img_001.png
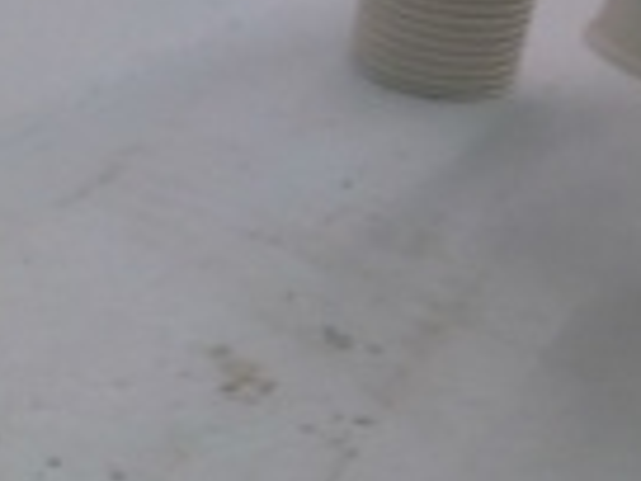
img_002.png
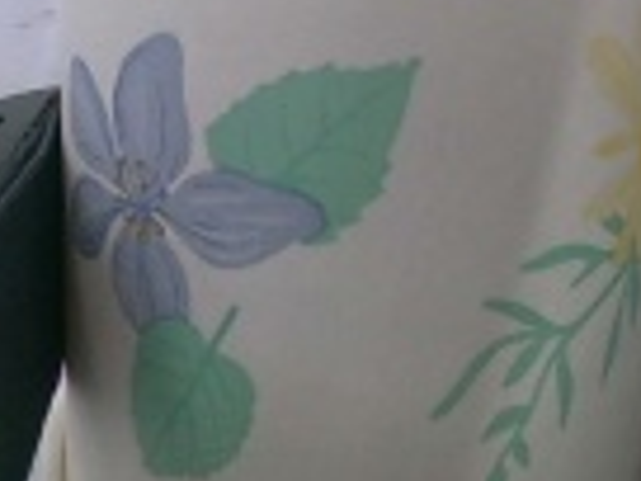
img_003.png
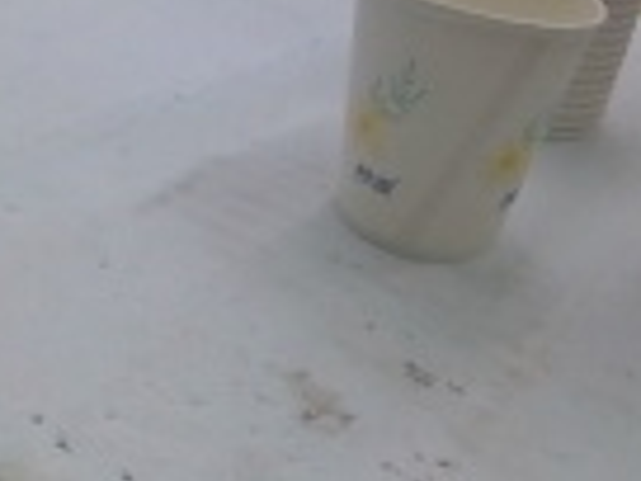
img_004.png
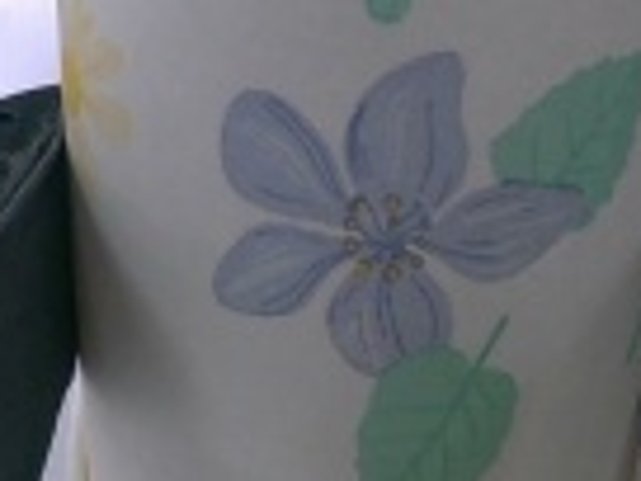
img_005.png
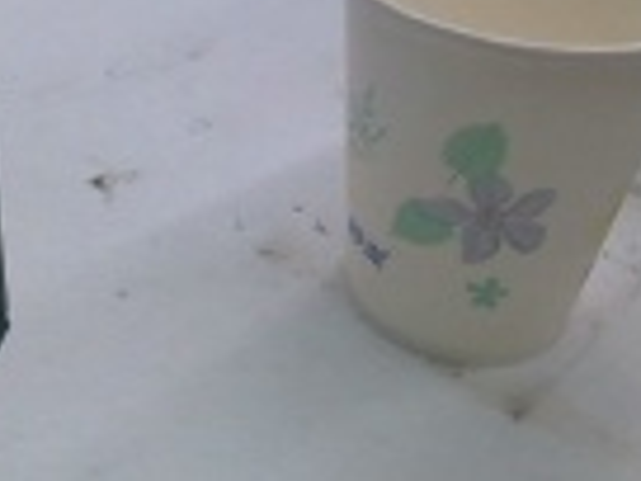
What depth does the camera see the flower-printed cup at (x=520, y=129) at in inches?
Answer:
Approx. 7.3 in
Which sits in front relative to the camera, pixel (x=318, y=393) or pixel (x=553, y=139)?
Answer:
Pixel (x=553, y=139)
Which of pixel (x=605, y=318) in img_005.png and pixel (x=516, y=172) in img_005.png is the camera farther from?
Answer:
Pixel (x=605, y=318) in img_005.png
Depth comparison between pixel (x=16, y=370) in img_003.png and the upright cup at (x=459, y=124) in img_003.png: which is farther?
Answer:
The upright cup at (x=459, y=124) in img_003.png
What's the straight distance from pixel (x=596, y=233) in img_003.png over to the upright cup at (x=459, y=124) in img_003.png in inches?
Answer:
Approx. 3.5 in
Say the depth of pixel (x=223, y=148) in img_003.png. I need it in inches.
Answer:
Approx. 13.8 in
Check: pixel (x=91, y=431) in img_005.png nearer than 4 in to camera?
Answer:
No
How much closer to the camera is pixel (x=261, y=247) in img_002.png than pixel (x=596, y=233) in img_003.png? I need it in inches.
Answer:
11.1 in
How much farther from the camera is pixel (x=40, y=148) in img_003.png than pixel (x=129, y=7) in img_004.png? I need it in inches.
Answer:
10.1 in
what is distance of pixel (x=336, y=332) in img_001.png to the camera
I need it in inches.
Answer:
Approx. 10.9 in
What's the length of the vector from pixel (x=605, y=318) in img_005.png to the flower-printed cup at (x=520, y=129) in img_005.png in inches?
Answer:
Approx. 3.0 in
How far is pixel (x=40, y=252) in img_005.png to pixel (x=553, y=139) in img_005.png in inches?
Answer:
Approx. 4.9 in
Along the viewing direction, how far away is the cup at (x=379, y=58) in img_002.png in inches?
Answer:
Approx. 2.5 in
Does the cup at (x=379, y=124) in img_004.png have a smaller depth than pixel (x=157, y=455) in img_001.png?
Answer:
Yes
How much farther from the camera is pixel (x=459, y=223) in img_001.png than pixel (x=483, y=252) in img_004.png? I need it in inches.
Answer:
10.2 in
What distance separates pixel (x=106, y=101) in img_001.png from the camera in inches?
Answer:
Approx. 14.7 in
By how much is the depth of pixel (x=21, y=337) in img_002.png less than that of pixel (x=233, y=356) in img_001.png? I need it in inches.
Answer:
7.2 in
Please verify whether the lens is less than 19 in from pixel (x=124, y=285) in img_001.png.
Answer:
Yes
